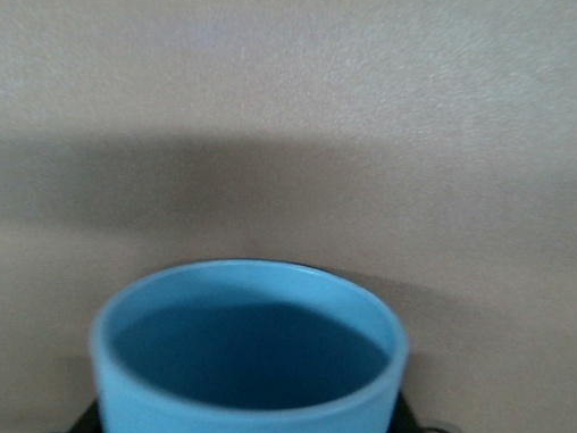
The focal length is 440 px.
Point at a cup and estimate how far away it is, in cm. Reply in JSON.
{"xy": [248, 375], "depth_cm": 15.5}
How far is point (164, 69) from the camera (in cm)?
14.1
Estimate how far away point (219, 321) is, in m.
0.150
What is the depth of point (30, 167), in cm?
15.1
